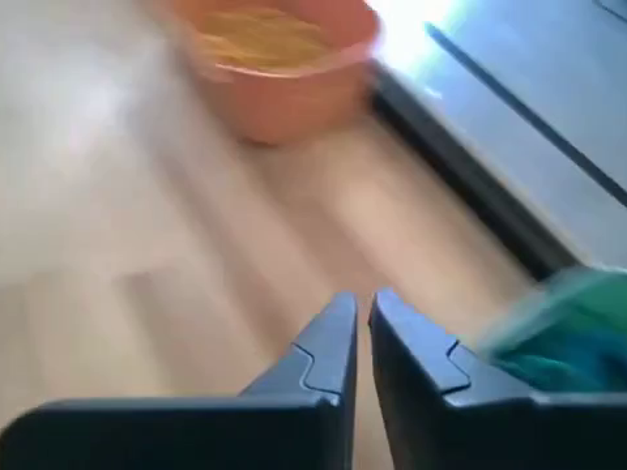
What's the depth of pixel (48, 273) in this frame in cm? Just the number.
Answer: 20.3
How far is it from pixel (242, 159) over to pixel (237, 152) in cm? Just the number.
Answer: 0.7
Determine whether pixel (354, 45) or pixel (385, 276) is closer to the camera.
Answer: pixel (385, 276)
How far do you reckon pixel (48, 273) is from pixel (213, 65) in cm? Just the number.
Answer: 12.9
